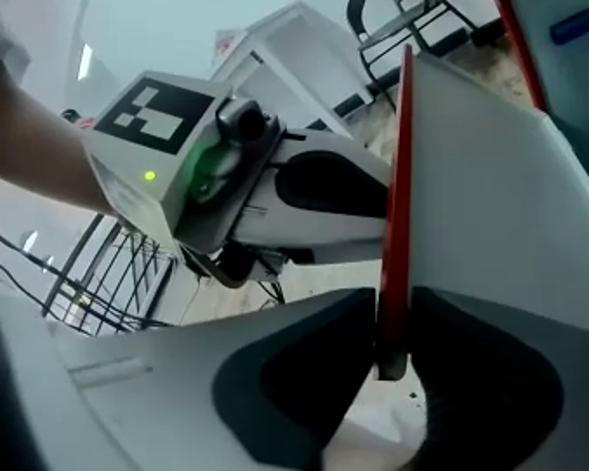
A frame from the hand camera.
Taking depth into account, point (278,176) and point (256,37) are 1.058 meters apart.
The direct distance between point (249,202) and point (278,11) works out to 1.332 meters.
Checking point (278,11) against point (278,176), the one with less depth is point (278,176).
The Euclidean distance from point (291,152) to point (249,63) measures 1.120 meters.
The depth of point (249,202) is 0.149 meters.
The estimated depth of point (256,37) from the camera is 0.901 meters.
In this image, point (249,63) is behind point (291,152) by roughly 0.867 meters.
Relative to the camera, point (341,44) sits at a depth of 1.236 meters.
